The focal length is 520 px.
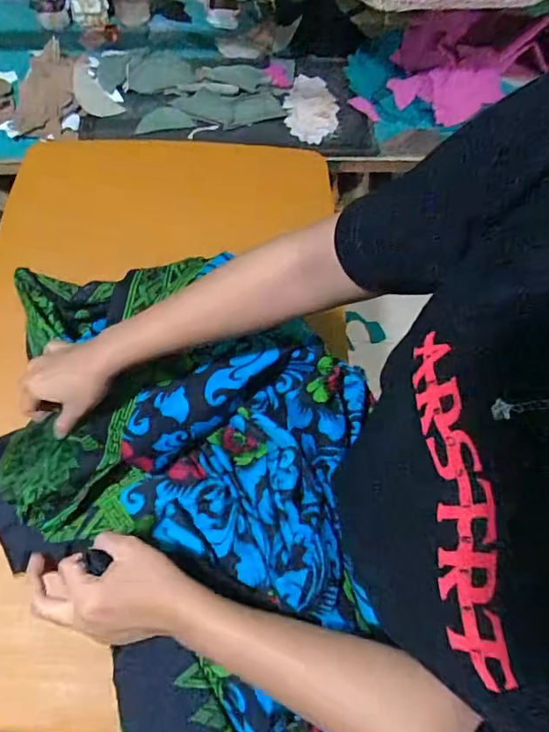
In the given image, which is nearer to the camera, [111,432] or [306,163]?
[111,432]

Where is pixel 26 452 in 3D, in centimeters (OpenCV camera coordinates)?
(-26.7, 9.1, 54.0)

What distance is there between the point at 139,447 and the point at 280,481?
148mm

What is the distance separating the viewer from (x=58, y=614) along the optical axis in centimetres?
39.7

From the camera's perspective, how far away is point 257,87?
3.024 ft

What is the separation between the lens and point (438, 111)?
95.5cm

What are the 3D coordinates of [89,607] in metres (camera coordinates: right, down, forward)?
(-0.139, 0.177, 0.386)

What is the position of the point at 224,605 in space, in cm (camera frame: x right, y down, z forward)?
(-4.0, 17.8, 40.4)

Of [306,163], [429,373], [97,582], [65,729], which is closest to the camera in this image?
[429,373]

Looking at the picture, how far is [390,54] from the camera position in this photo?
0.969m

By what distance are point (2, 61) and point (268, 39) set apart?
20.45 inches

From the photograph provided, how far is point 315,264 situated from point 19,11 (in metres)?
0.967

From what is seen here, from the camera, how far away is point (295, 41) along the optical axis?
3.232 feet

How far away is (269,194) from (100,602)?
27.00 inches

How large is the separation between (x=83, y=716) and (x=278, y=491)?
10.85 inches

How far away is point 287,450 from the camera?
1.774 feet

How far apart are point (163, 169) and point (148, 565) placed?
619 millimetres

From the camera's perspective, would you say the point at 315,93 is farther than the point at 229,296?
Yes

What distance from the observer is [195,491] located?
1.901 ft

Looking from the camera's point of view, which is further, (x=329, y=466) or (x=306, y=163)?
(x=306, y=163)

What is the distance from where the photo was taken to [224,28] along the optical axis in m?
0.984

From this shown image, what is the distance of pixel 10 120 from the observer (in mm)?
861

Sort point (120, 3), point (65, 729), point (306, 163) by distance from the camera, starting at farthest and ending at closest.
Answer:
point (120, 3) > point (306, 163) > point (65, 729)
